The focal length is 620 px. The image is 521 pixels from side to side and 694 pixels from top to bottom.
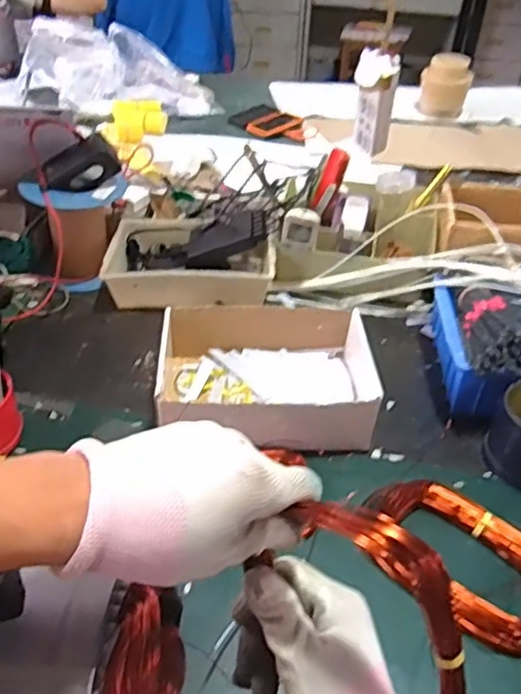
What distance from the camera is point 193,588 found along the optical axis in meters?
0.553

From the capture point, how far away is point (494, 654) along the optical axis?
53.0cm

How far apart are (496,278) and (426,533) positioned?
13.61 inches

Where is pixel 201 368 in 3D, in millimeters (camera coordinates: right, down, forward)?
(-73, 27, 763)

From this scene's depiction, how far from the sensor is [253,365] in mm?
787

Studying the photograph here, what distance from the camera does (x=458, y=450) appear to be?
71.0cm

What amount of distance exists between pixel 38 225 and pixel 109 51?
0.695m

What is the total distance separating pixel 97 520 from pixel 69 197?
27.49 inches

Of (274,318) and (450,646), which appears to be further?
(274,318)

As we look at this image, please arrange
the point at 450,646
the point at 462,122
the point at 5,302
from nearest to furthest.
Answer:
1. the point at 450,646
2. the point at 5,302
3. the point at 462,122

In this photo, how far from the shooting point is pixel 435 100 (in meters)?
1.546

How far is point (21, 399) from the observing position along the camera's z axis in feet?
2.422

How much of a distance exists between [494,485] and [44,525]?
538mm

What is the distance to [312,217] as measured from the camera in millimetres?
852

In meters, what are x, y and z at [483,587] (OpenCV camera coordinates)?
(0.205, 0.222, 0.574)

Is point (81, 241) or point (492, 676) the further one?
point (81, 241)

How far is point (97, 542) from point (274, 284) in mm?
696

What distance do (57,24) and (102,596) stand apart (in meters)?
1.606

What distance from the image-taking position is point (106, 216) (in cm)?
93.9

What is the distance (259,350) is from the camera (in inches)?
31.95

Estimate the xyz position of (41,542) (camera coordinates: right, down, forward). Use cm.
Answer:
(-9.5, 8.5, 26.2)

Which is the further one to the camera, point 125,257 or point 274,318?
point 125,257

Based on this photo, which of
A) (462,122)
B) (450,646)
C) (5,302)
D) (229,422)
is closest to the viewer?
(450,646)
